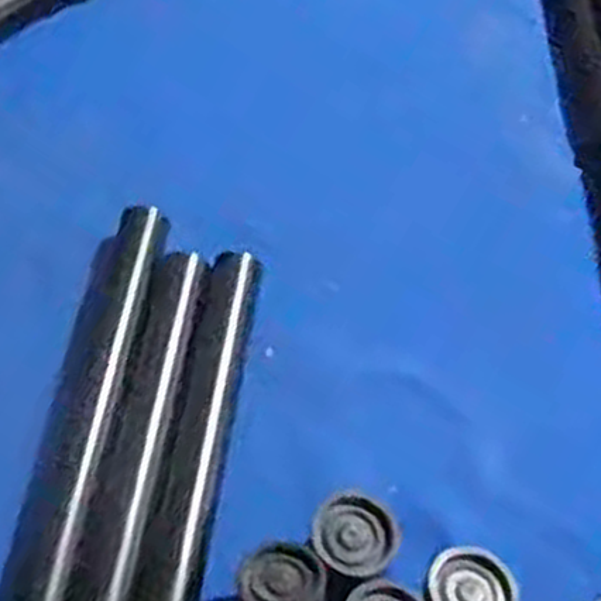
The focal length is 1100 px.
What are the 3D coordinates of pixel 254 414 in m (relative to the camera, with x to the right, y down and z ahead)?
(-0.021, 0.051, 0.506)

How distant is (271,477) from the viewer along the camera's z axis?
49.3 centimetres

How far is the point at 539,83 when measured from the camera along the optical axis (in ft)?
2.04

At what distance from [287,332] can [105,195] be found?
0.12 meters

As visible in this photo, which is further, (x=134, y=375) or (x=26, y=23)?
(x=26, y=23)

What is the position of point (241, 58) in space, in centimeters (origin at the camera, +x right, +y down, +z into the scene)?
(-3.3, -13.7, 62.0)

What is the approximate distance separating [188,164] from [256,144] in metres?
0.04

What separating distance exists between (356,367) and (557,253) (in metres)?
0.12

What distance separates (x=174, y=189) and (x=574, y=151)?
214 mm

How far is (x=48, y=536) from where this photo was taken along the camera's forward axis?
458 mm

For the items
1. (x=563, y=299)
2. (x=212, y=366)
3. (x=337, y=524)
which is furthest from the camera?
(x=563, y=299)

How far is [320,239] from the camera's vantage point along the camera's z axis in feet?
1.88

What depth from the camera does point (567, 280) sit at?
1.864 feet

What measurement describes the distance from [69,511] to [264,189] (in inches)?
8.11

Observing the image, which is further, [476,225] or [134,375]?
[476,225]

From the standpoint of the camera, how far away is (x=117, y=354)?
501mm

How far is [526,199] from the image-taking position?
0.59m

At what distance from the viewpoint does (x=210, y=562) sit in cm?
46.1

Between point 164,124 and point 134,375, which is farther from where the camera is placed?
point 164,124

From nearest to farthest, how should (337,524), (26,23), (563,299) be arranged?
(337,524), (563,299), (26,23)

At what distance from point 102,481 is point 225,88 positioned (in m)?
0.25

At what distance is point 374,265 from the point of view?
22.47 inches

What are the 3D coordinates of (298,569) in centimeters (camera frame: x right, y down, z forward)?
(-0.1, 10.6, 44.6)
